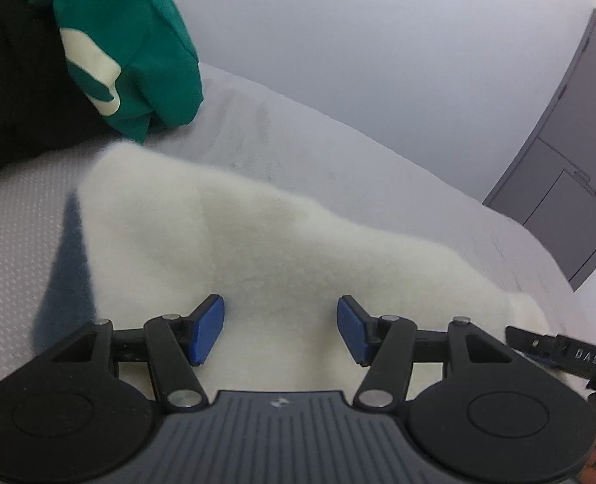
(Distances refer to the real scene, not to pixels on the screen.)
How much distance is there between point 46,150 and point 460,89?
1.91m

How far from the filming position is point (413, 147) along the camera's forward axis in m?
1.78

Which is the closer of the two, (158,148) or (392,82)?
(158,148)

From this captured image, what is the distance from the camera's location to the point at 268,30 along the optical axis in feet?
4.66

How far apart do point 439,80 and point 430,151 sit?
0.44m

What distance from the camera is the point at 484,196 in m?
1.96

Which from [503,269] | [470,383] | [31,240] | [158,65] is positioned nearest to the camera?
[470,383]

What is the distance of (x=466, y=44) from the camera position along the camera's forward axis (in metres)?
1.36

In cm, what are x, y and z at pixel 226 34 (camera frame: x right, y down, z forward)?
(-36.7, -110.5, 143.6)

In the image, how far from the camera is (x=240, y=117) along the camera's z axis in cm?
50.3

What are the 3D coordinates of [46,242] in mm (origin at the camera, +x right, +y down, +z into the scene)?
(-192, 1, 194)

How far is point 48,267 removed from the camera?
181mm

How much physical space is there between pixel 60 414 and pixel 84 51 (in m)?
0.28

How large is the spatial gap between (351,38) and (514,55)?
0.99 m

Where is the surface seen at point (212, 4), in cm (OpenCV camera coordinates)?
(-43.3, -124.6, 131.8)

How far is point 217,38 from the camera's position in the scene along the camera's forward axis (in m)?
1.45

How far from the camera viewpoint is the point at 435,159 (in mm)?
1816

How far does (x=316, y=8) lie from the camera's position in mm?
1336

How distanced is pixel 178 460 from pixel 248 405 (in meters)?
0.02

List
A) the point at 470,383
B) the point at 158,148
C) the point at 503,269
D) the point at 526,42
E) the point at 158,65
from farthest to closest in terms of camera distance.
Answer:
1. the point at 526,42
2. the point at 503,269
3. the point at 158,148
4. the point at 158,65
5. the point at 470,383

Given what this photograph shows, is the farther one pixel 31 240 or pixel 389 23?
pixel 389 23

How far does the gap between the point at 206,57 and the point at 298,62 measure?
0.51 m

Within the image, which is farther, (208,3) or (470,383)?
(208,3)
